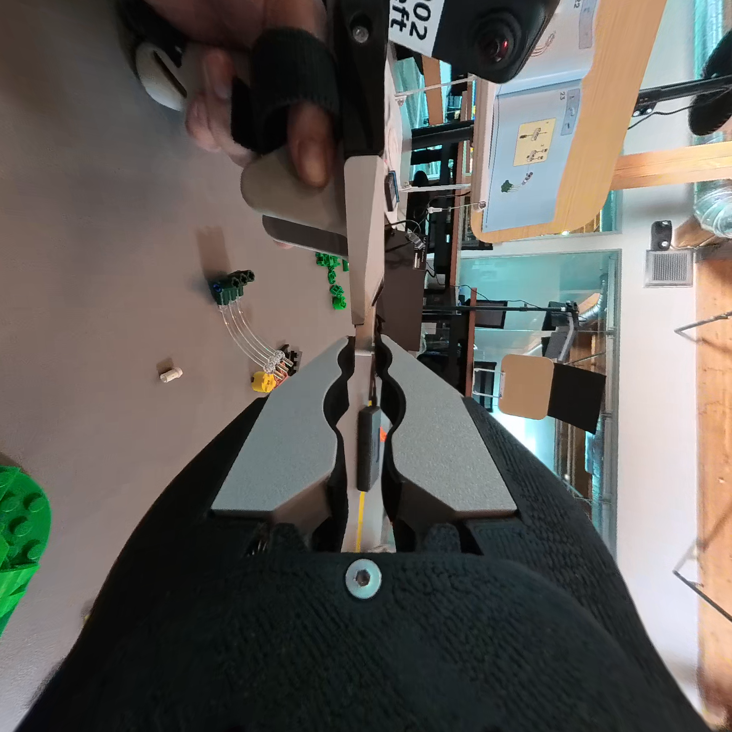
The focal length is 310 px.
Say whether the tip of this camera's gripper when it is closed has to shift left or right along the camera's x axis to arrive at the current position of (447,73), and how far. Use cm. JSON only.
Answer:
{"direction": "right", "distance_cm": 17.0}

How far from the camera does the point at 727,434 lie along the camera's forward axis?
115.11 inches

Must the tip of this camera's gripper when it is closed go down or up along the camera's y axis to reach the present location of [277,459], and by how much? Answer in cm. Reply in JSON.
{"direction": "down", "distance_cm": 3.6}

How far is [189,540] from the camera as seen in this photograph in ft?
0.195

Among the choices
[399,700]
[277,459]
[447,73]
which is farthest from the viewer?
[447,73]

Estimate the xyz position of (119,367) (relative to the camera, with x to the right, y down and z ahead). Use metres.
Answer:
(-0.116, 0.001, 0.144)

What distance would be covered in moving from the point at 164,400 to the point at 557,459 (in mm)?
4190

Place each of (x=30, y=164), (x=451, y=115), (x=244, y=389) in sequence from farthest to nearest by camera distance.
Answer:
(x=451, y=115), (x=244, y=389), (x=30, y=164)

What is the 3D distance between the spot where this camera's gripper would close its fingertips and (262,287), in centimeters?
12.8

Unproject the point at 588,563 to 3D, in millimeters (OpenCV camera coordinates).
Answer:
(40, 36, 56)

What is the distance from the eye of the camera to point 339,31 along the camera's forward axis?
10.7 centimetres

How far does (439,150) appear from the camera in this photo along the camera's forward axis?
2.188 metres

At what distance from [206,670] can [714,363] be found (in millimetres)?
4536

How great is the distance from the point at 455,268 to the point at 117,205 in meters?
1.806

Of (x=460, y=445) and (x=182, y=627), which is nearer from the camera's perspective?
(x=182, y=627)

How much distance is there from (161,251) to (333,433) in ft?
0.483

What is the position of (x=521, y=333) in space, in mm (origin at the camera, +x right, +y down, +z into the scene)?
(1902, -398, 3751)

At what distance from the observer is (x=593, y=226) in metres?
3.673

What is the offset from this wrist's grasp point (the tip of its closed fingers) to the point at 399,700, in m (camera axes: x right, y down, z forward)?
(0.005, 0.056, -0.115)

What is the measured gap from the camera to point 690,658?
9.549 feet

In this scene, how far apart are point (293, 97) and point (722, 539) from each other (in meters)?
4.664

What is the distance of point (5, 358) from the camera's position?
10.8 cm

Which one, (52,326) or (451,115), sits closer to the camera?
(52,326)

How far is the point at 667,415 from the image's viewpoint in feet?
10.303

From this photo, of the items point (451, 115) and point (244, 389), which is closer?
point (244, 389)

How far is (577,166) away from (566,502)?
65.0 cm

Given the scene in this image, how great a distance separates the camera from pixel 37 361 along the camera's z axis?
0.116 m
